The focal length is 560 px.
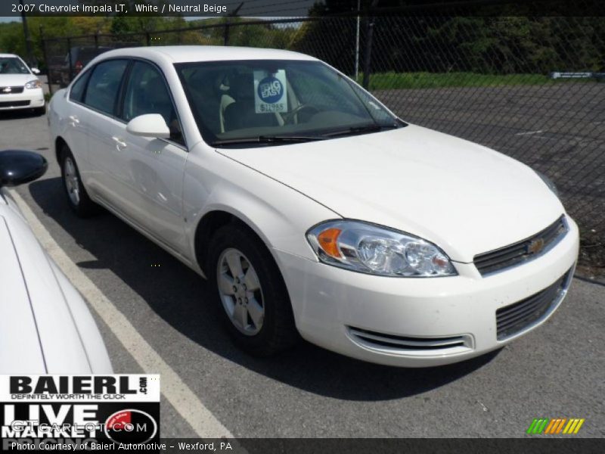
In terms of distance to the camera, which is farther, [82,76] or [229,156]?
[82,76]

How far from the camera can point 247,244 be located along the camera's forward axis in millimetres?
2840

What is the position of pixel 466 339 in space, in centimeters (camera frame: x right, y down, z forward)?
(74, 50, 251)

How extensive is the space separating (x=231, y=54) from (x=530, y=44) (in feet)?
25.0

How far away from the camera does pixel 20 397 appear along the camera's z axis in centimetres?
143

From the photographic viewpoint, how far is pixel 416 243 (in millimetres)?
2484

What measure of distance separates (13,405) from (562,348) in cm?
289

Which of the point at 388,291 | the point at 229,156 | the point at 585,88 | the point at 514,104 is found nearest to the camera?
the point at 388,291

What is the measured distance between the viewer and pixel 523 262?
2.66 metres

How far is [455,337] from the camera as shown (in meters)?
2.50

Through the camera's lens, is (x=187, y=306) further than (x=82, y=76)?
No

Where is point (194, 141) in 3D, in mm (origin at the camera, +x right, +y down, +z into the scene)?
(-635, -505, 3305)

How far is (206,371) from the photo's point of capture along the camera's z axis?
2977 millimetres

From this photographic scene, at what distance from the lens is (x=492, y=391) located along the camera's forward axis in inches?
111

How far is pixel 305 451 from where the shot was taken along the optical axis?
243 centimetres

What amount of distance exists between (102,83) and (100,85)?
45 millimetres

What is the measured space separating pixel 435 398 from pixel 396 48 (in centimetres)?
698

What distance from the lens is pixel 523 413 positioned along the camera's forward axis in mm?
2670

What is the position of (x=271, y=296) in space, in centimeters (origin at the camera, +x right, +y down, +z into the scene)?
(-15, 34, 276)

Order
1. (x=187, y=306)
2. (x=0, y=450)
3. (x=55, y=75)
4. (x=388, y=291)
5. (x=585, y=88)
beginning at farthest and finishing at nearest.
(x=55, y=75) > (x=585, y=88) > (x=187, y=306) > (x=388, y=291) > (x=0, y=450)

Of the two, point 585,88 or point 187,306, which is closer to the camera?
point 187,306

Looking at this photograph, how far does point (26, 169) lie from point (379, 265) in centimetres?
174

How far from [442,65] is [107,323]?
8.28 meters
